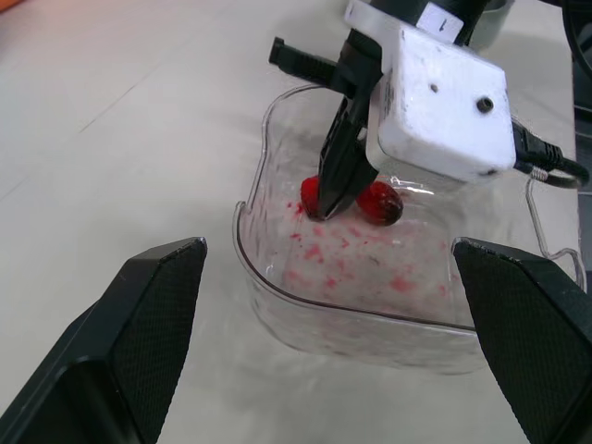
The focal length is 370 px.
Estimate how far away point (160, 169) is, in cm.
27.3
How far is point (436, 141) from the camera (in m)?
0.11
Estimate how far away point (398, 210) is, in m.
0.25
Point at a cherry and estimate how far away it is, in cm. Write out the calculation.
Location: (379, 201)
Edges: (367, 219), (395, 190)
Size in pixels = sqrt((395 - 367)**2 + (219 - 190)**2) = 40 px
Physical size ~ 2.7 cm
Depth = focal length * physical size / size in pixels = 370 * 2.7 / 40 = 25.0 cm
